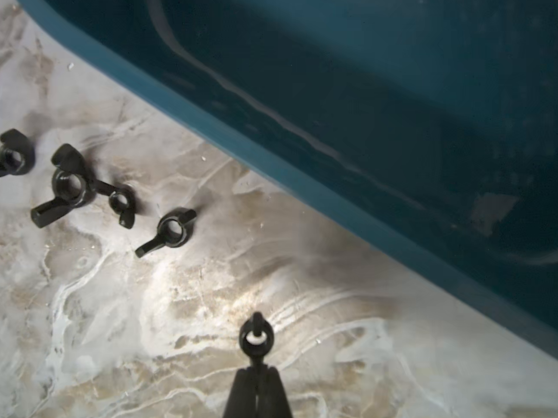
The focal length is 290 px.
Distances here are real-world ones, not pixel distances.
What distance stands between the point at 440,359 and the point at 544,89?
11.5 cm

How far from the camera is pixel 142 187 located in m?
0.139

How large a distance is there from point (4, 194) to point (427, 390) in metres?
0.236

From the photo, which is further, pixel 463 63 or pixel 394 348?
pixel 394 348

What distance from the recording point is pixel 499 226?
12.9 cm

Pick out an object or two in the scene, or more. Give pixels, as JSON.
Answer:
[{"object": "storage box", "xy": [166, 105]}, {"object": "black wing nut", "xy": [256, 337]}]

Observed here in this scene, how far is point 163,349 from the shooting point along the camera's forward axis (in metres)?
0.150

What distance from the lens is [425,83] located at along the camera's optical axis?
123 mm

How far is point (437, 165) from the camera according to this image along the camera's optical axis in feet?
0.416

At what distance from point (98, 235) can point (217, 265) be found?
6.5cm

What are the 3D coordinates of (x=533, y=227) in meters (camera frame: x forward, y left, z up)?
(0.128, -0.105, -0.007)

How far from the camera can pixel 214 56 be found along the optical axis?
0.406 ft

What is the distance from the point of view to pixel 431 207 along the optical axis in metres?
0.129

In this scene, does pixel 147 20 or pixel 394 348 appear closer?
pixel 147 20

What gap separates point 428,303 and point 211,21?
0.152 meters

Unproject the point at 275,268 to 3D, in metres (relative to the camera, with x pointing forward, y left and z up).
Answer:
(0.141, 0.002, -0.027)

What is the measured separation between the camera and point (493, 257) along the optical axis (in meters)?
0.128
